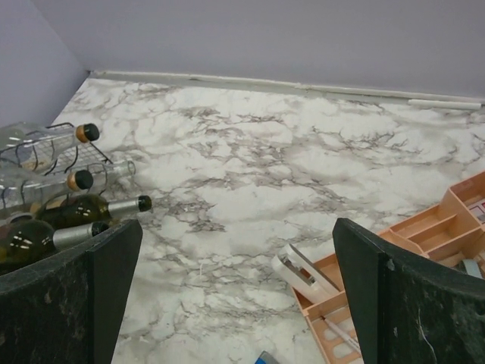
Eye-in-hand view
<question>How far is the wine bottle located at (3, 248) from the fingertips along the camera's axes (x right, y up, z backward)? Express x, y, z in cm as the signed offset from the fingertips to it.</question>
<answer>(-31.7, -6.5, -27.6)</answer>
